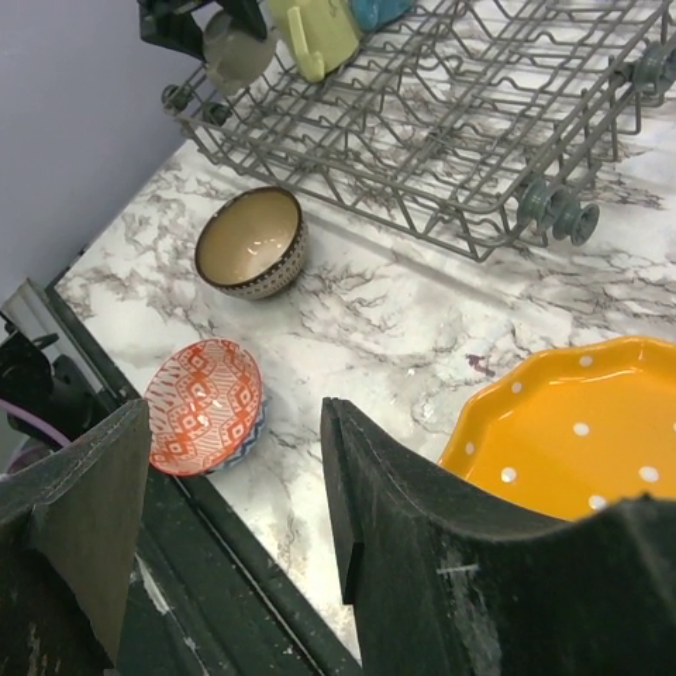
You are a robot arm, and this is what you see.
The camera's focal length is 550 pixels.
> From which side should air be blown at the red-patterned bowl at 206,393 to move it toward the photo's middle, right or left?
left
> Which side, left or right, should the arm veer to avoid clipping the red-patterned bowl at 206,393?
right
